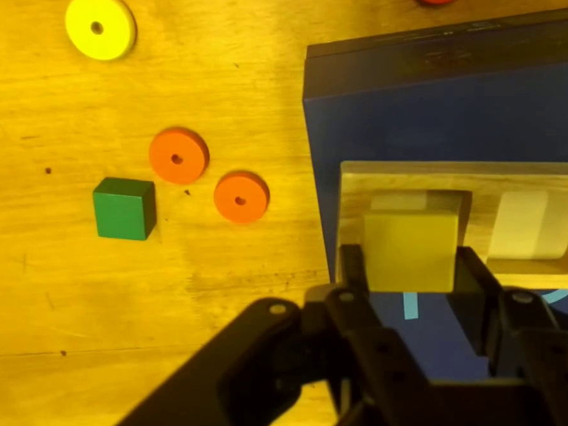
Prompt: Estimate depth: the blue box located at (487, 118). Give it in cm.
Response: 17.1 centimetres

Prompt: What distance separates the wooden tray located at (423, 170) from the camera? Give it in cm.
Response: 17.3 centimetres

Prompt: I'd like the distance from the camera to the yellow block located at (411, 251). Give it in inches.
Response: 6.0 inches

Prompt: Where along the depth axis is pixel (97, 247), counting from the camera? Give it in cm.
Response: 35.5 centimetres

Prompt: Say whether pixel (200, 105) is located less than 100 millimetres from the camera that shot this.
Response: no

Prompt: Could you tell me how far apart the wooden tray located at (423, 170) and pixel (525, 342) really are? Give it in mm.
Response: 89 millimetres

